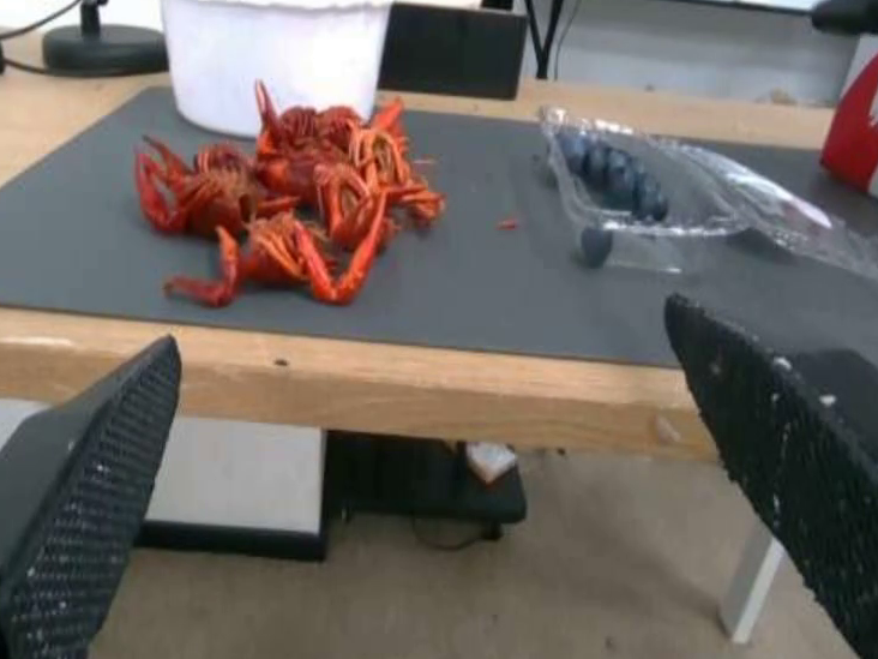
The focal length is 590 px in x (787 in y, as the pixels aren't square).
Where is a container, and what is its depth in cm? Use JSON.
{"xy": [308, 36], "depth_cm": 46.9}
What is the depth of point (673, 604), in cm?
115.9
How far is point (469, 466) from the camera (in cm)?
128.9
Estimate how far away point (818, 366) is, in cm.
8.6
